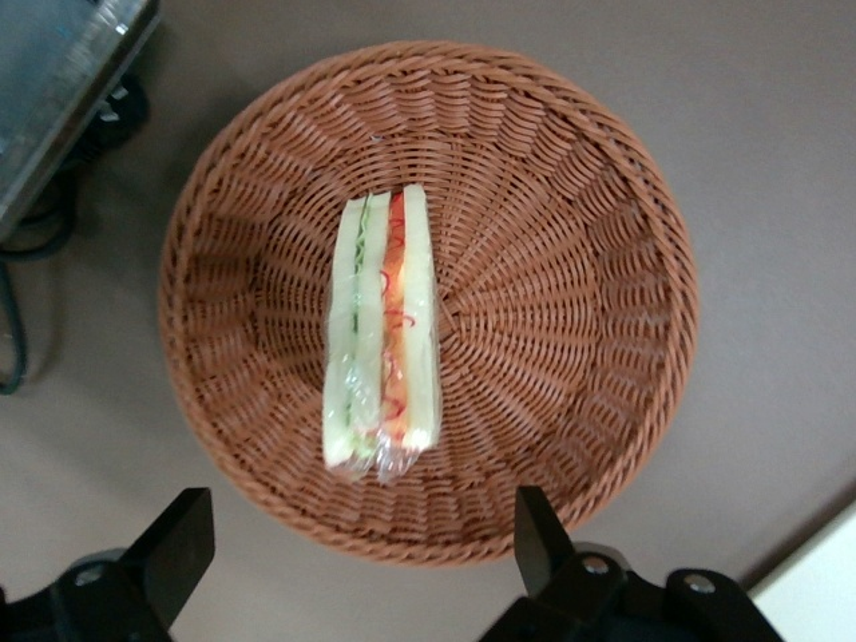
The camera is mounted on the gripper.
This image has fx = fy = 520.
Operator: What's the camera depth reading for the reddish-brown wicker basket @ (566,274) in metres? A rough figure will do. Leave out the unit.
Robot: 0.31
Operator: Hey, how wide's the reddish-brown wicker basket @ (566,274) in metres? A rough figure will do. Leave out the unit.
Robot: 0.29
